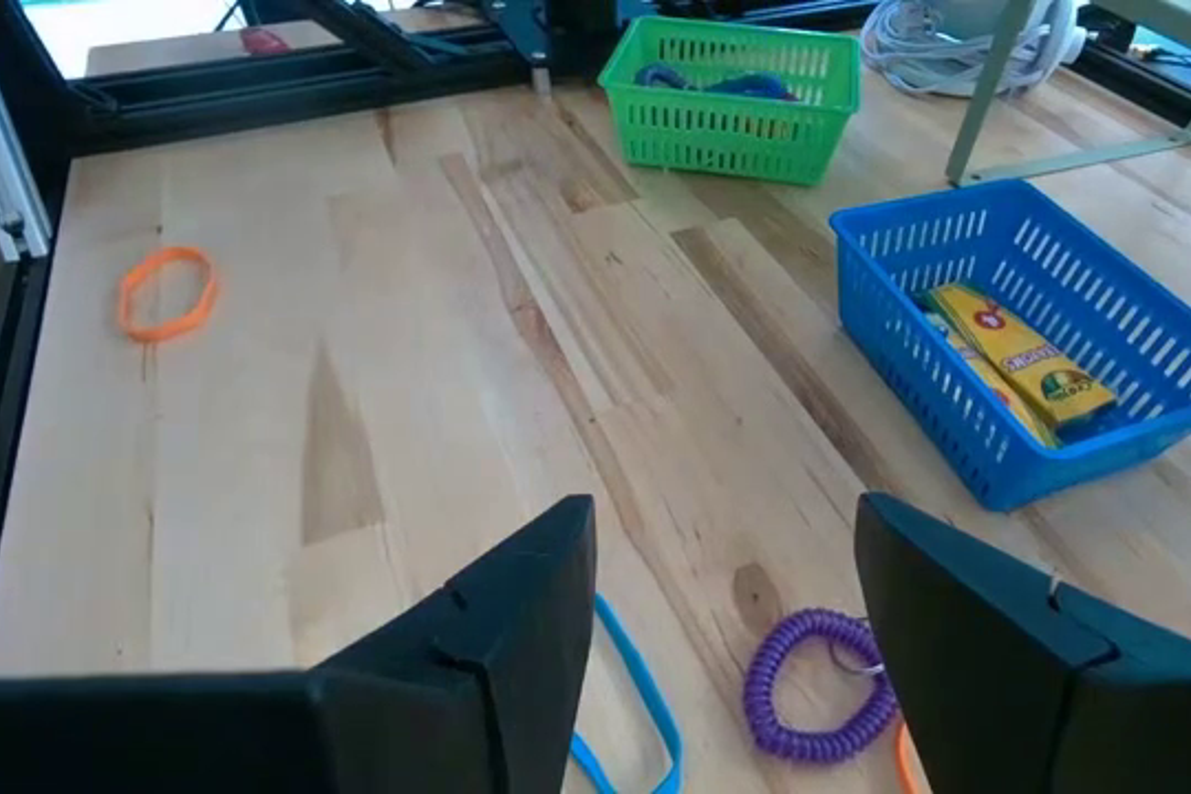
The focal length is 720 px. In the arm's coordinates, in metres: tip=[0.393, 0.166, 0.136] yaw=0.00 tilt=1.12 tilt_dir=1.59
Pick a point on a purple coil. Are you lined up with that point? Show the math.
Purple coil: at (801, 746)
Where the gripper would land if it went straight down: (725, 789)
Offset right in the picture ≈ 0.024 m
Offset up in the picture ≈ 0.010 m
Picture right, in the arm's axes = (cos(yaw), sin(yaw)) = (cos(0.00), sin(0.00)) = (1.000, 0.000)
Picture up, in the arm's axes = (-sin(yaw), cos(yaw)) = (0.000, 1.000)
Move = offset right × picture right + offset up × picture up = 0.024 × (1.000, 0.000) + 0.010 × (0.000, 1.000) = (0.024, 0.010) m
New position = tip + move = (0.393, 0.166) + (0.024, 0.010) = (0.417, 0.176) m
Length of the move = √(0.024² + 0.010²) = 0.026 m
Lined up (within 0.02 m)? 0.026 ≥ 0.02, so no
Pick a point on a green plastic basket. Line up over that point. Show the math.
Green plastic basket: at (768, 140)
Where the gripper would land if it went straight down: (725, 789)
Offset right in the picture ≈ 0.040 m
Offset up in the picture ≈ 0.345 m
Picture right, in the arm's axes = (cos(yaw), sin(yaw)) = (cos(0.00), sin(0.00)) = (1.000, 0.000)
Picture up, in the arm's axes = (-sin(yaw), cos(yaw)) = (0.000, 1.000)
Move = offset right × picture right + offset up × picture up = 0.040 × (1.000, 0.000) + 0.345 × (0.000, 1.000) = (0.040, 0.345) m
New position = tip + move = (0.393, 0.166) + (0.040, 0.345) = (0.433, 0.511) m
Length of the move = √(0.040² + 0.345²) = 0.347 m
Lined up before the move (within 0.02 m)? 0.347 ≥ 0.02, so no
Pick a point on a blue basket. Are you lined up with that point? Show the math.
Blue basket: at (989, 234)
Where the gripper would land if it went straight down: (725, 789)
Offset right in the picture ≈ 0.145 m
Offset up in the picture ≈ 0.249 m
Picture right, in the arm's axes = (cos(yaw), sin(yaw)) = (cos(0.00), sin(0.00)) = (1.000, 0.000)
Picture up, in the arm's axes = (-sin(yaw), cos(yaw)) = (0.000, 1.000)
Move = offset right × picture right + offset up × picture up = 0.145 × (1.000, 0.000) + 0.249 × (0.000, 1.000) = (0.145, 0.249) m
New position = tip + move = (0.393, 0.166) + (0.145, 0.249) = (0.538, 0.415) m
Length of the move = √(0.145² + 0.249²) = 0.288 m
Lined up (within 0.02 m)? 0.288 ≥ 0.02, so no
